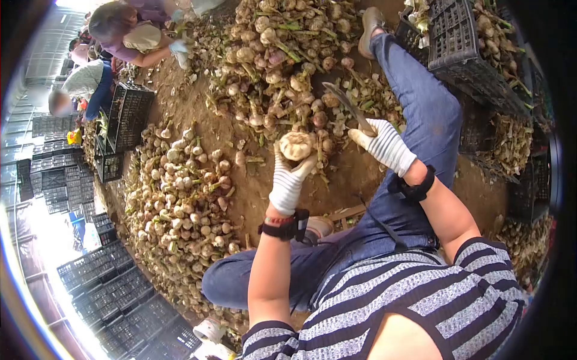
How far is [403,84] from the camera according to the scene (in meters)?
0.359

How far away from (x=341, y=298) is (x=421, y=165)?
0.836 feet

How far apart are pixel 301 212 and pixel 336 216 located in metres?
0.314

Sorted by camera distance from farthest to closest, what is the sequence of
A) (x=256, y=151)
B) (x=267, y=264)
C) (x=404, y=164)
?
(x=256, y=151)
(x=267, y=264)
(x=404, y=164)

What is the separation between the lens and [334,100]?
56.1cm

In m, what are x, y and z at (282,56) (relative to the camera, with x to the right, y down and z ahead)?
(0.003, -0.373, 0.495)

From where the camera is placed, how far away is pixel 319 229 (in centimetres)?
59.5

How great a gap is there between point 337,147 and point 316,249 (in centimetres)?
35.4

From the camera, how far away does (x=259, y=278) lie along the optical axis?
311 millimetres

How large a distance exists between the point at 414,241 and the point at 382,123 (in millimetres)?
244

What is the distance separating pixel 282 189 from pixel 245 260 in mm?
249

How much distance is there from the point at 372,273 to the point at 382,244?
0.099 metres

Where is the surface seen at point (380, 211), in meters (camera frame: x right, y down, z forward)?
(0.231, 0.086, 0.380)

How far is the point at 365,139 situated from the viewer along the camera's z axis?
0.291 m

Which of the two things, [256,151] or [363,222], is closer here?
[363,222]

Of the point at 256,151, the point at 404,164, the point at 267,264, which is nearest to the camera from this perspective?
the point at 404,164

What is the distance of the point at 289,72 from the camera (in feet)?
1.980

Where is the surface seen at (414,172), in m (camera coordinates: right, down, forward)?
(0.228, -0.004, 0.255)

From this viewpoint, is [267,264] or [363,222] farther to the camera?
[363,222]

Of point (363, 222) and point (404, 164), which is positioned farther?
point (363, 222)

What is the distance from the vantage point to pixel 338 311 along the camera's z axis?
194 mm

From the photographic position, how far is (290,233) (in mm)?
349

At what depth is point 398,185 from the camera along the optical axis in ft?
1.023
